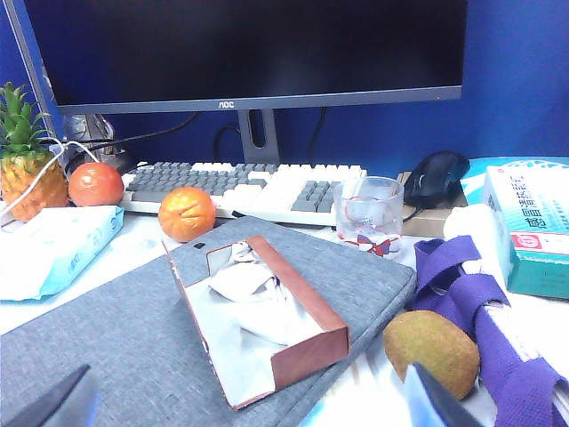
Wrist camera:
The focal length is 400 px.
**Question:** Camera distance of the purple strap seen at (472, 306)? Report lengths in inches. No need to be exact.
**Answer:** 12 inches

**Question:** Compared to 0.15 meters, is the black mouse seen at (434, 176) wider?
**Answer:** no

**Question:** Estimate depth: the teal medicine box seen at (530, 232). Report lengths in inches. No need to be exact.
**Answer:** 12 inches

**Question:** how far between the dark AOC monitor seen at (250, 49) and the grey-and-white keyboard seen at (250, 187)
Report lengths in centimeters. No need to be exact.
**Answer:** 20 centimeters

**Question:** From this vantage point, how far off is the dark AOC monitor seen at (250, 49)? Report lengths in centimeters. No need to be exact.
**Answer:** 53 centimeters

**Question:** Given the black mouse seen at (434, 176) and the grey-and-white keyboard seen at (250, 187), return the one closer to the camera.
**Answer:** the black mouse

